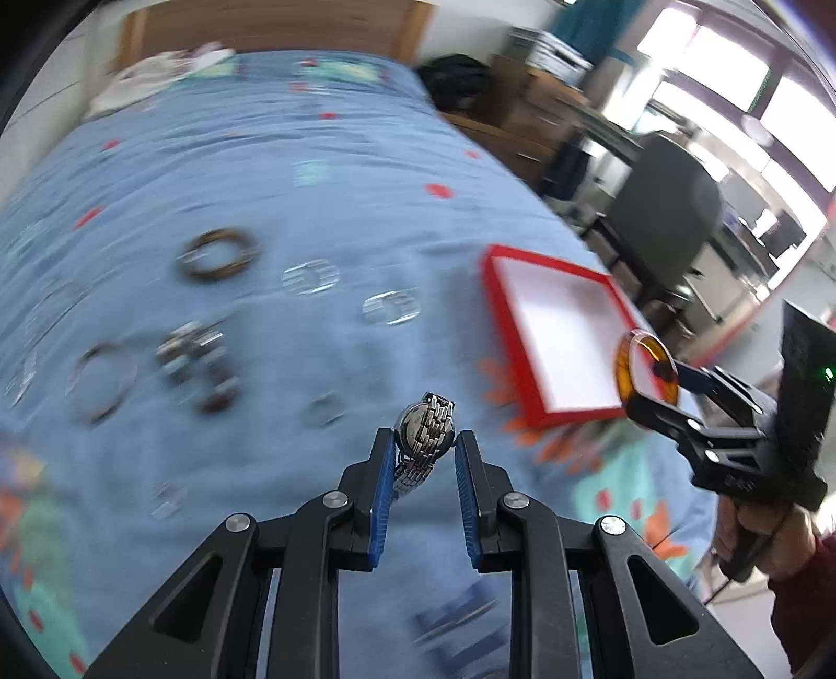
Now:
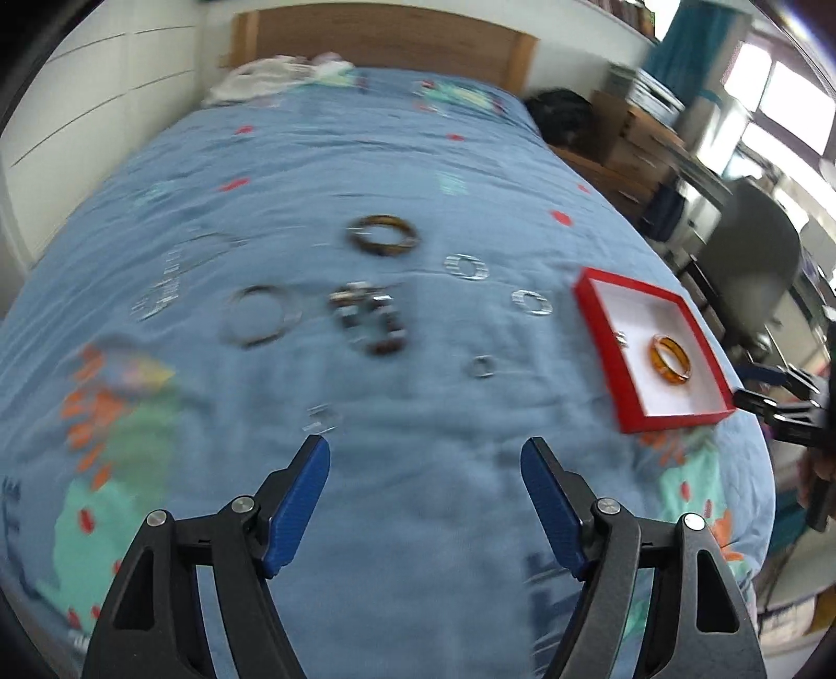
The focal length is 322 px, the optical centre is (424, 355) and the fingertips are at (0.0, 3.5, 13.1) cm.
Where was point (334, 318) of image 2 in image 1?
[164, 375]
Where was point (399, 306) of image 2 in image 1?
[229, 347]
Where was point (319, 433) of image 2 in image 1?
[165, 516]
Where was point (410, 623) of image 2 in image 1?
out of view
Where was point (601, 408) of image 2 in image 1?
[483, 428]
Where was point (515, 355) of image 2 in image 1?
[365, 385]
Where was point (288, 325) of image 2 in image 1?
[125, 390]
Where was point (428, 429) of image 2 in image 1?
[269, 498]
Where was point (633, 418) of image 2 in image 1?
[536, 417]
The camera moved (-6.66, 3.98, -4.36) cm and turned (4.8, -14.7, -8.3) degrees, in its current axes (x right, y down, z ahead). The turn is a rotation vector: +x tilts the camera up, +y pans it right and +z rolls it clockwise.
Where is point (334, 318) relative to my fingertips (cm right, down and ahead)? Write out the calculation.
Same point in image 1: (164, 375)
Lens distortion: too large to triangulate
Estimated depth ~ 27.2 cm
Right of the camera ~ -7.9 cm
Down from the camera ~ -3.3 cm
From the fingertips = (right, down, depth) - fingertips = (-7.9, -3.3, 27.2) - (0.0, 3.5, 13.1) = (-7.9, -6.8, 14.1) cm
Between the fingers? no
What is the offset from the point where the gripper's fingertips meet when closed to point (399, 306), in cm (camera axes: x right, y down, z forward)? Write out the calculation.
Same point in image 1: (229, 347)
Lens distortion: too large to triangulate
Estimated depth ~ 28.9 cm
Right of the camera = (x - centre x) * depth / focal length = (399 - 424) * 28.9 / 322 = -2.2 cm
Down from the camera = (y - centre y) * depth / focal length = (306 - 355) * 28.9 / 322 = -4.4 cm
From the fingertips = (right, down, depth) - fingertips = (-2.2, -4.4, 28.9) - (0.0, 3.5, 13.1) = (-2.2, -7.9, 15.8) cm
Between the fingers? no
